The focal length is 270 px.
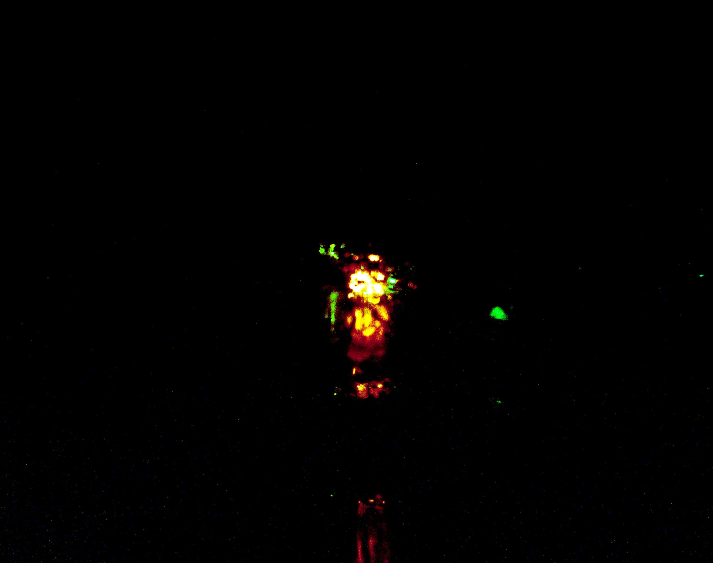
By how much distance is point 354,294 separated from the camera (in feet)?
57.7

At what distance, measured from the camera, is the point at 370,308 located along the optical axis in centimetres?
1768

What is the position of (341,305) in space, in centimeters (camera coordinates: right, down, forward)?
(-124, 153, 1627)

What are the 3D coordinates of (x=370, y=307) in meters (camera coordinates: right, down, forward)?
(0.57, 1.83, 17.71)

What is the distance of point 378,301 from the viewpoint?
17747 mm

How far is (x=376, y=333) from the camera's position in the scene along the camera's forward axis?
7620 millimetres

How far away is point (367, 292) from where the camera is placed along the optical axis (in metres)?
17.6

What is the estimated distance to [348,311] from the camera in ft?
42.6

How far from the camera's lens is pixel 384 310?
13.5 metres

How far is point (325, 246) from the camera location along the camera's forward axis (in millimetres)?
44862

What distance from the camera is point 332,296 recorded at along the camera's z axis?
49366 mm

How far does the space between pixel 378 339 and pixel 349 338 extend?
31.2 inches

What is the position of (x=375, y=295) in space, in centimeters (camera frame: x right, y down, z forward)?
(90, 105, 1763)

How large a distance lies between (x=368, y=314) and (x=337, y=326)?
8.78m

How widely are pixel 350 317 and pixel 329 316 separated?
819mm

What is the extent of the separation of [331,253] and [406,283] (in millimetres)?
14775
